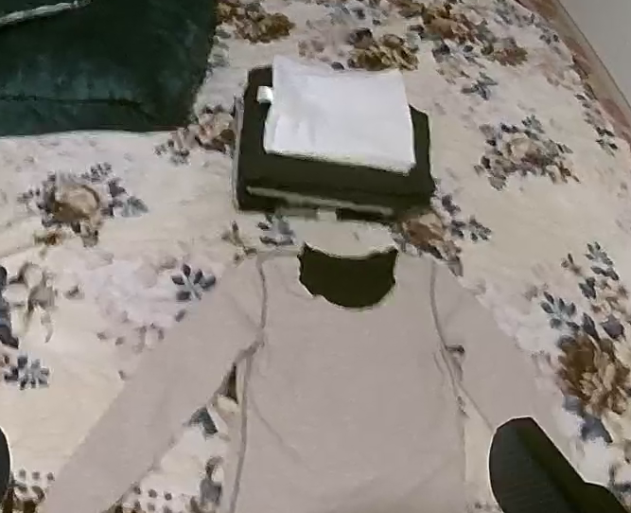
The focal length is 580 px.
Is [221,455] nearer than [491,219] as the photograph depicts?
Yes

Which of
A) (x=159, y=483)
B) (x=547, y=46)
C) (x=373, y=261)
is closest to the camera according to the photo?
(x=159, y=483)

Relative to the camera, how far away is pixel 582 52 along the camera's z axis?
1420mm

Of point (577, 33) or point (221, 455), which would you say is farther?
point (577, 33)

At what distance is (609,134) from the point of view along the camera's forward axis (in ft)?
3.855

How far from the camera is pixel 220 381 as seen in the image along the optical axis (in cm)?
78.0

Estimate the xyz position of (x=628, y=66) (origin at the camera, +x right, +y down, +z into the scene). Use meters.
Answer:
(0.841, -0.489, 1.317)

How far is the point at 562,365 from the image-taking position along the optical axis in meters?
0.849

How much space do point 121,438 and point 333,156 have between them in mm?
506

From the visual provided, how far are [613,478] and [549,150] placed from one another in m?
0.665

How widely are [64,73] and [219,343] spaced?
1.955 feet

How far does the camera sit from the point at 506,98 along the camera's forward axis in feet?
3.945

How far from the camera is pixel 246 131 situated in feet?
2.923

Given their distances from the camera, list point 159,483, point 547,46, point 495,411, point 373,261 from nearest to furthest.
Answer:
point 159,483 < point 495,411 < point 373,261 < point 547,46

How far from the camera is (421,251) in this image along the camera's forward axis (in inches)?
37.63

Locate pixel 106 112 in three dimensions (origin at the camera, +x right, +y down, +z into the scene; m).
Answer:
(-0.389, -0.273, 1.016)

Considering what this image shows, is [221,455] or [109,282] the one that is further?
[109,282]

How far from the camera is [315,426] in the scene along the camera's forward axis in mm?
755

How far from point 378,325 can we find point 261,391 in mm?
206

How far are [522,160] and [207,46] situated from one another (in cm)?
69.2

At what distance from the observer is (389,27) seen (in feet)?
4.311

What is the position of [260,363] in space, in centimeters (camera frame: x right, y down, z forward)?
(-7.6, 15.1, 80.4)

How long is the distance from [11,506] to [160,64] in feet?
2.584
